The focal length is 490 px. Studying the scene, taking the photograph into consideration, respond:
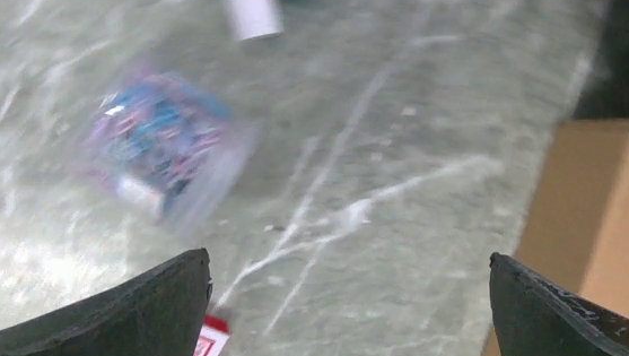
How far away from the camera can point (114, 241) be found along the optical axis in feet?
0.78

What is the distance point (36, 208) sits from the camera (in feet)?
0.75

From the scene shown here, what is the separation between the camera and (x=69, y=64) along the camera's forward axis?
0.22 metres

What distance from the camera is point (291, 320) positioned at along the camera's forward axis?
0.27 meters

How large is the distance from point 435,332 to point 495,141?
0.12 metres

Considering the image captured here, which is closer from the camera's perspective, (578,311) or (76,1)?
(578,311)

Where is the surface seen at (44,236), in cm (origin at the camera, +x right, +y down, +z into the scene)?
(-12.1, 2.7, 23.2)

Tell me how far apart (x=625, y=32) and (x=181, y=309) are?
0.977 feet

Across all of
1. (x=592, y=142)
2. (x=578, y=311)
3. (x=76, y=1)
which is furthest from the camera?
(x=592, y=142)

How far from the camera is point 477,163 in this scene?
274 millimetres

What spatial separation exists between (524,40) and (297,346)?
0.21 meters

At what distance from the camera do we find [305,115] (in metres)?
0.25

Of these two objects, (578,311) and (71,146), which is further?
(71,146)

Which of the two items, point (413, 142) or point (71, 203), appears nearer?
point (71, 203)

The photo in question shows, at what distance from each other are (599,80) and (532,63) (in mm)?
50

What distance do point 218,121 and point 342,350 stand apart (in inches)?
6.01

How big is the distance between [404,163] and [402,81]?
0.04 meters

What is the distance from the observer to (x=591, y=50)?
0.913 feet

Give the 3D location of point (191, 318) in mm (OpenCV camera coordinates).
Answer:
(-33, 38, 136)

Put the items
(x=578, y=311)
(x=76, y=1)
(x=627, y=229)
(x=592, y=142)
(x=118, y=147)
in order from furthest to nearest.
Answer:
(x=627, y=229), (x=592, y=142), (x=76, y=1), (x=118, y=147), (x=578, y=311)

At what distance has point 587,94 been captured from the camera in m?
0.28

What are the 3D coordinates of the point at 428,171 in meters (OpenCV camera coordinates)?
(0.064, -0.004, 0.268)

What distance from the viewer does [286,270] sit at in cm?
25.9
